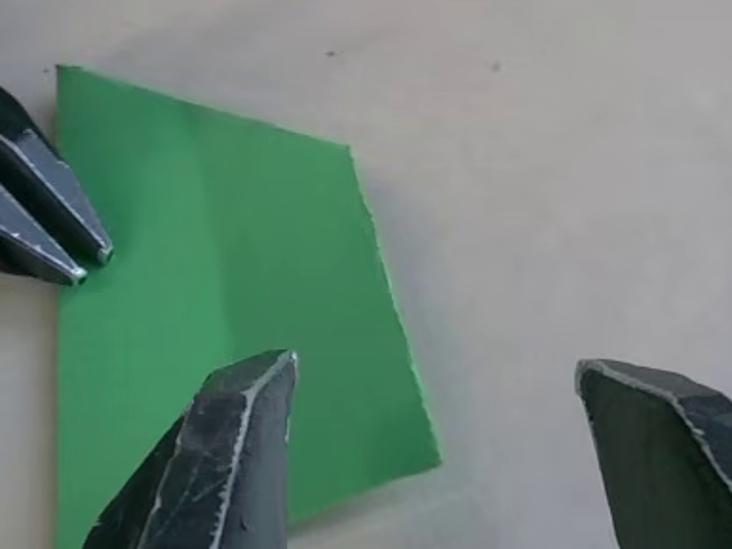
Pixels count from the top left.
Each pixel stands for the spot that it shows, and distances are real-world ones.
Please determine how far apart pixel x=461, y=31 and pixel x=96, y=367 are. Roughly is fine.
About 12 centimetres apart.

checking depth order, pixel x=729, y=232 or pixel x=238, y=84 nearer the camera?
Looks like pixel x=729, y=232.

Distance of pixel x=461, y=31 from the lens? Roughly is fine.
It's about 19 centimetres away.

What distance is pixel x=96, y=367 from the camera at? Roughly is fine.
Close to 16 centimetres.

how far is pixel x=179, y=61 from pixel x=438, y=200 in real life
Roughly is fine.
Roughly 9 centimetres.

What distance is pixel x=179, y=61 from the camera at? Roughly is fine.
That's 21 centimetres.

